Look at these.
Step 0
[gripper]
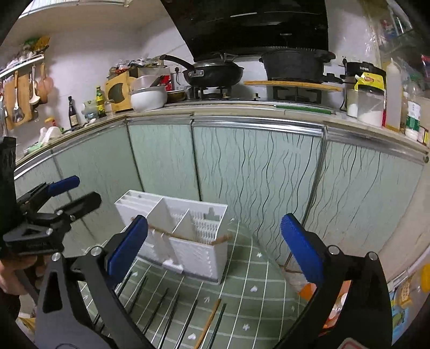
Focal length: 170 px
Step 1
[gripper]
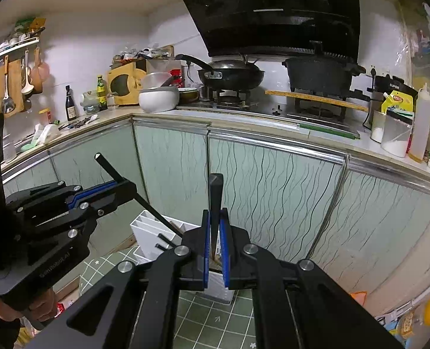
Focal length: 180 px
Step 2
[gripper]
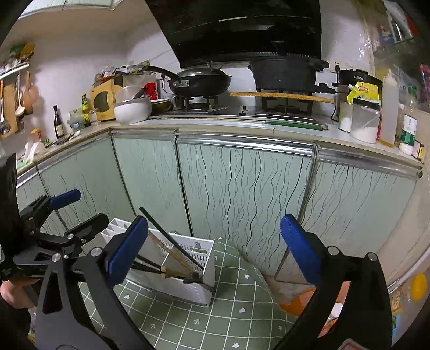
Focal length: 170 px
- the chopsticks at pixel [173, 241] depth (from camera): 29.0 cm.
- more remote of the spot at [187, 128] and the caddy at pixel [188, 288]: The spot at [187, 128].
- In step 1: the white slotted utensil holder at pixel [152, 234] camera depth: 32.9 cm.
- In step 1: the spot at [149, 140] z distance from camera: 79.5 cm.
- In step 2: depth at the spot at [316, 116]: 61.0 cm.
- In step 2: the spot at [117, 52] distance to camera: 101.7 cm.
